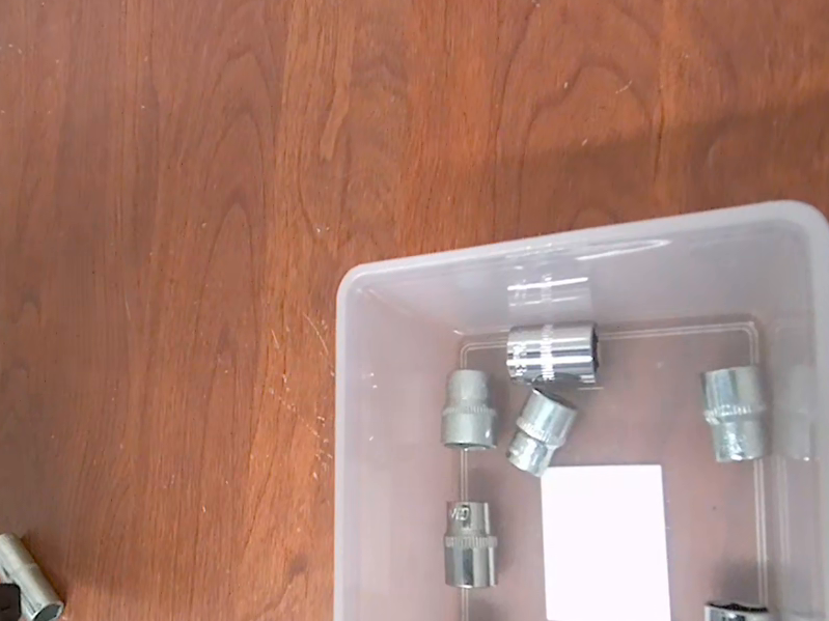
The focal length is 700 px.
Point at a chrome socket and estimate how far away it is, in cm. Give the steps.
Position in the image: (548, 420)
Edge pixels: (523, 470), (556, 397)
Size in pixels = sqrt((556 - 523)^2 + (470 - 397)^2) = 80 px
Actual size: about 2.3 cm
Distance = focal length * actual size / size in pixels = 700 * 2.3 / 80 = 20.1 cm
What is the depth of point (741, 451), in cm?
19.1
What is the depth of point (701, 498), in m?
0.203
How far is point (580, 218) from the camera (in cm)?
22.7
